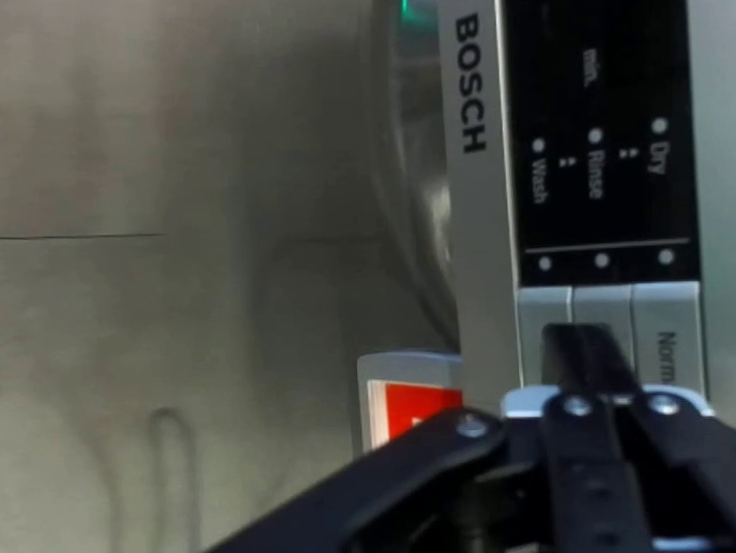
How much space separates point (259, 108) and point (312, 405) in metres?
0.401

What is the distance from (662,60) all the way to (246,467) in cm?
89.8

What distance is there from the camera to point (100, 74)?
2.903ft

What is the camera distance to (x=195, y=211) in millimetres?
952

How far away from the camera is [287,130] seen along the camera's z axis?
101.8 centimetres

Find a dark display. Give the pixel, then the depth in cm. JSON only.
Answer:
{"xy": [606, 25], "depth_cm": 17.7}

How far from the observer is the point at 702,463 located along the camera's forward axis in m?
0.100

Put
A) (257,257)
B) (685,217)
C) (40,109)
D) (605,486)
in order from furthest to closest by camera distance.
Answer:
(257,257) > (40,109) > (685,217) > (605,486)

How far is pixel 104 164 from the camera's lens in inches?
34.89

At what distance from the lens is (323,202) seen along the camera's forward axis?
3.462 feet

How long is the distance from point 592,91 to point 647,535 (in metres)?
0.123

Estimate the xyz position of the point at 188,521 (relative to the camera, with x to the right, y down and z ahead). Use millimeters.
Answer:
(-214, 295, 938)

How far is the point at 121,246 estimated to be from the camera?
0.896 meters

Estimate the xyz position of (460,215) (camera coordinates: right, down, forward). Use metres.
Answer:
(0.026, -0.017, 0.212)

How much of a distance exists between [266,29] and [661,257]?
2.979ft

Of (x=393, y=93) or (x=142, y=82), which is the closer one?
(x=393, y=93)

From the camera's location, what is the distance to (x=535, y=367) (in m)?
0.196

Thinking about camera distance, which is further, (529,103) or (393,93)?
(393,93)
